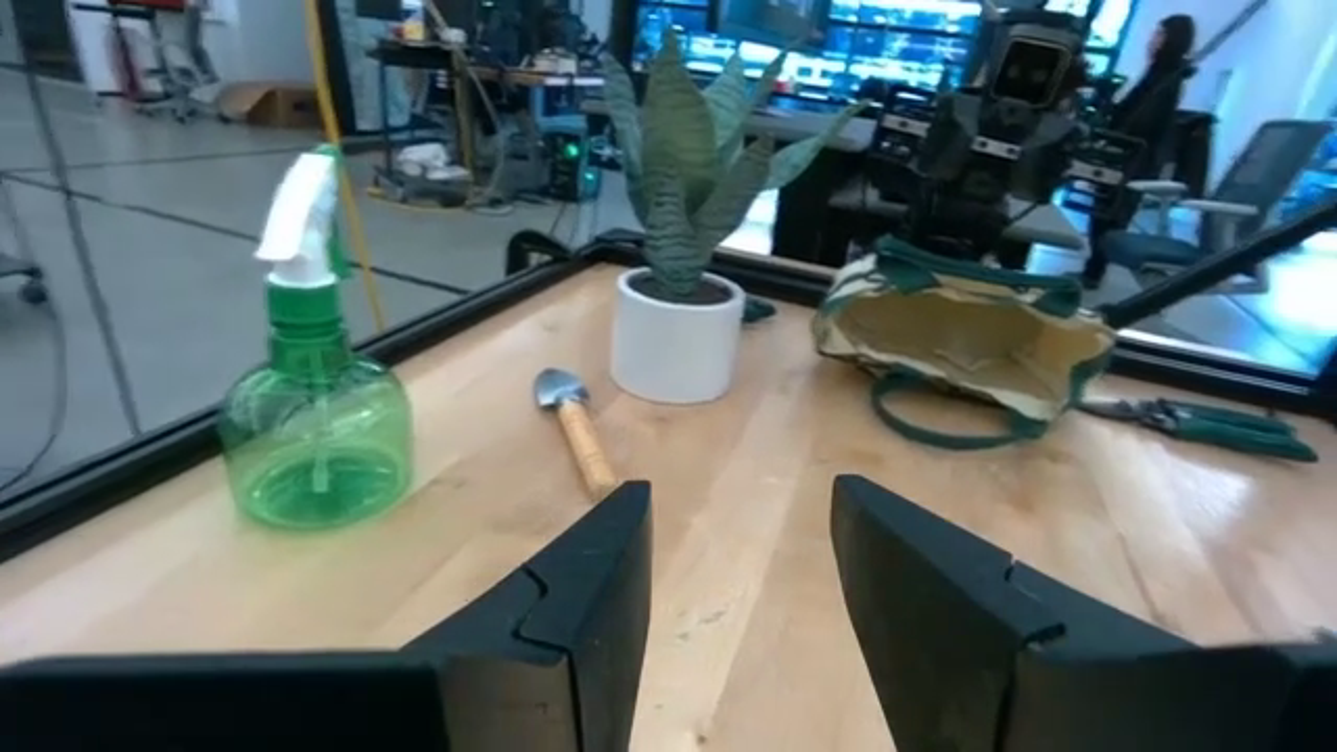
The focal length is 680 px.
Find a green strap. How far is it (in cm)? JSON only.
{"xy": [899, 379], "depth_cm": 55.4}
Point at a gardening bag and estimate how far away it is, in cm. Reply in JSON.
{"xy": [964, 326], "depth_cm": 51.8}
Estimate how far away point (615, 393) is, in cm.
49.2
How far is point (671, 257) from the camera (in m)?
0.466
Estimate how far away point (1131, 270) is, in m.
3.239
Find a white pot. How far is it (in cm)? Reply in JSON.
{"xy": [675, 337], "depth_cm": 46.6}
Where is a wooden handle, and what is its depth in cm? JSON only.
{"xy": [577, 427], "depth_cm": 41.6}
